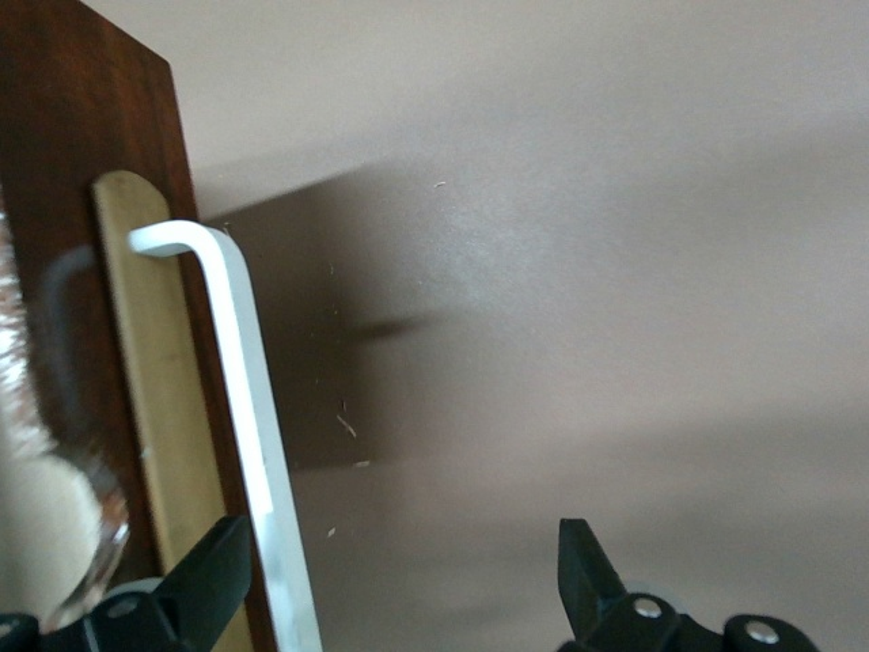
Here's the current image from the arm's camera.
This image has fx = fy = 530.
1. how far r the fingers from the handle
11.6 centimeters
